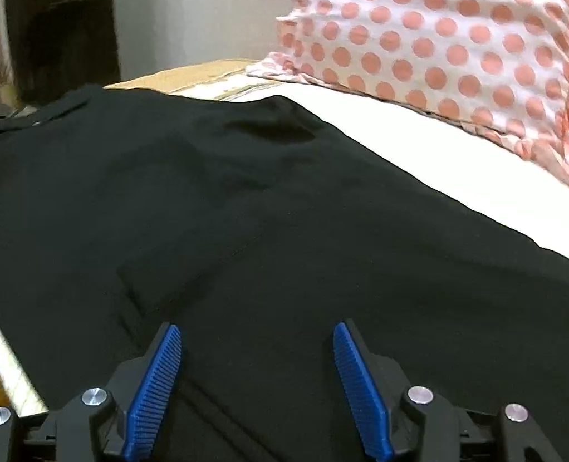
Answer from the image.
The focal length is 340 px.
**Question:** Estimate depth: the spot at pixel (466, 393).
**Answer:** 110 mm

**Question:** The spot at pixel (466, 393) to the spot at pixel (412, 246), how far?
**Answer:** 77 mm

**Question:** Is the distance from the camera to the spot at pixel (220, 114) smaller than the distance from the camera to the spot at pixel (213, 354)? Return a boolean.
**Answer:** false

